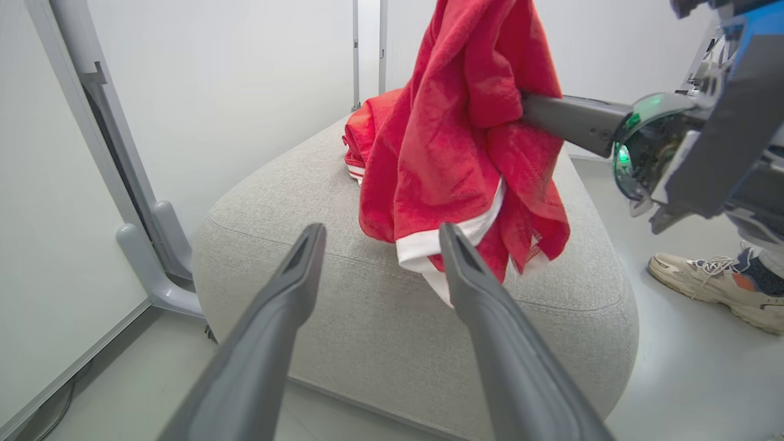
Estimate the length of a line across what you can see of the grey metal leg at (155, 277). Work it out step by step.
Real span ≈ 19.6 cm
Edge pixels: (116, 232), (187, 313)
Span in pixels = √((187 − 116)² + (313 − 232)²) = 108 px
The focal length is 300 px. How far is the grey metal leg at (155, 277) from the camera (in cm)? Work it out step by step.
Depth = focal length × real span ÷ span in pixels = 300 × 19.6 ÷ 108 = 54.4 cm
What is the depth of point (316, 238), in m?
0.094
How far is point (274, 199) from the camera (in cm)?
38.6
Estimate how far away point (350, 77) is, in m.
1.318
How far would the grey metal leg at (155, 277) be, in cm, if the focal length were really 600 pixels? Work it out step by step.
Depth = focal length × real span ÷ span in pixels = 600 × 19.6 ÷ 108 = 108.9 cm
